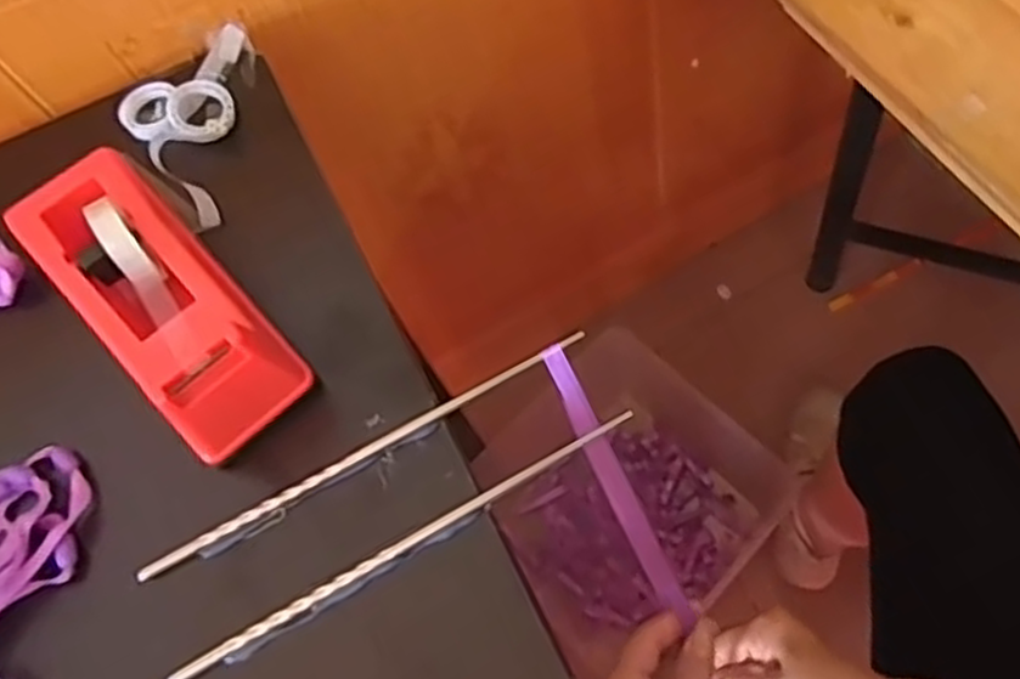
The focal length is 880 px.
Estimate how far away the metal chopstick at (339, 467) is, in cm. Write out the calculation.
Endpoints: (138, 583), (584, 338)
Physical span: about 23.9 cm
Span in the image = sqrt((584 - 138)^2 + (583 - 338)^2) = 509 px
Distance = focal length * physical span / span in the image = 880 * 23.9 / 509 = 41.3 cm
